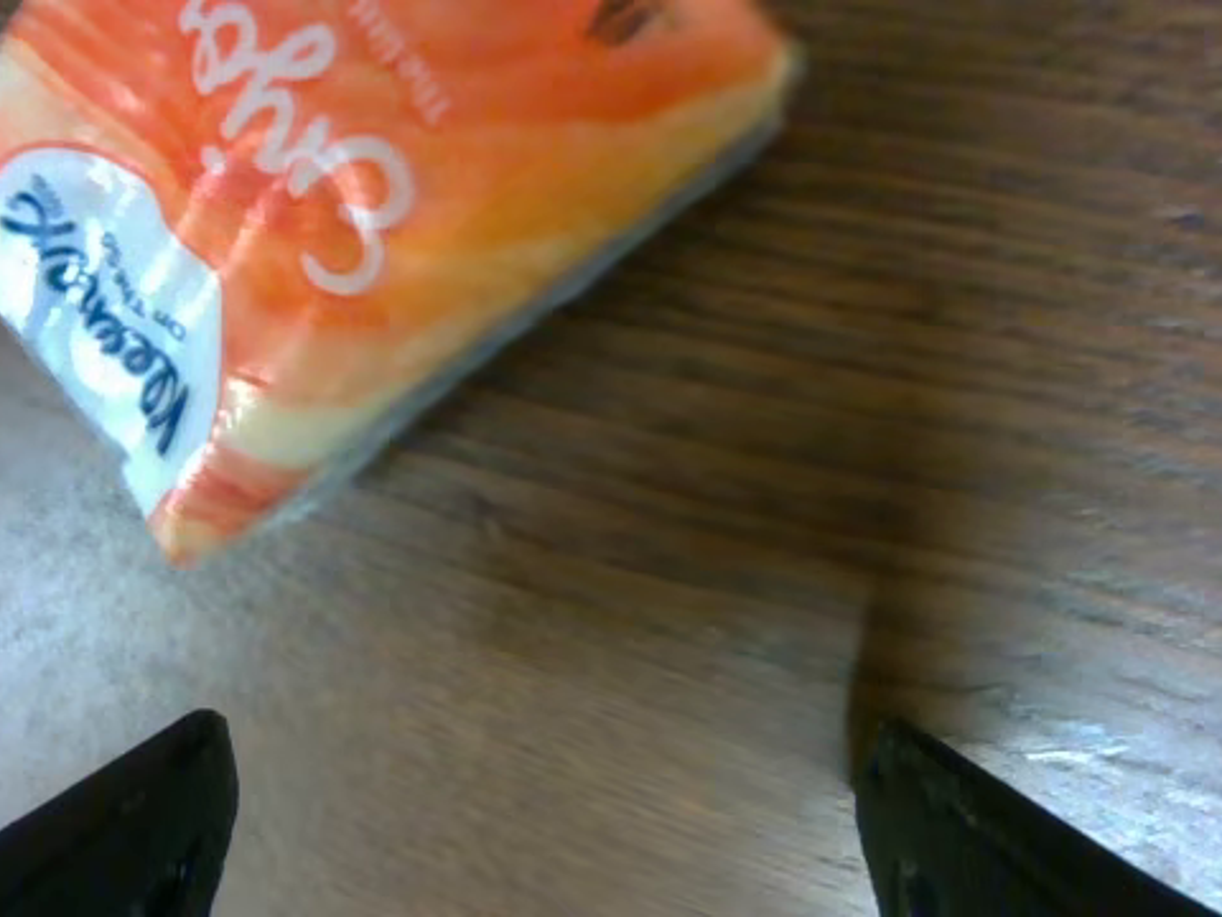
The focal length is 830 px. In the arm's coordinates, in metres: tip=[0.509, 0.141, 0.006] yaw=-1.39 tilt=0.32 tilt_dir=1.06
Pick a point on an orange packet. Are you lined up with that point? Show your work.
Orange packet: at (266, 199)
Going straight down, the gripper lands at: (569, 702)
Gap right in the picture ≈ -0.019 m
Gap up in the picture ≈ 0.060 m
Picture right, in the arm's axes = (cos(yaw), sin(yaw)) = (cos(-1.39), sin(-1.39)) = (0.180, -0.984)
Picture up, in the arm's axes = (-sin(yaw), cos(yaw)) = (0.984, 0.180)
Move = gap right * picture right + gap up * picture up = -0.019 * (0.180, -0.984) + 0.060 * (0.984, 0.180) = (0.056, 0.029) m
Target = tip + move = (0.509, 0.141) + (0.056, 0.029) = (0.565, 0.170) m
Length of the move = sqrt(0.056^2 + 0.029^2) = 0.063 m
Lined up (within 0.02 m)? 0.063 >= 0.02, so no
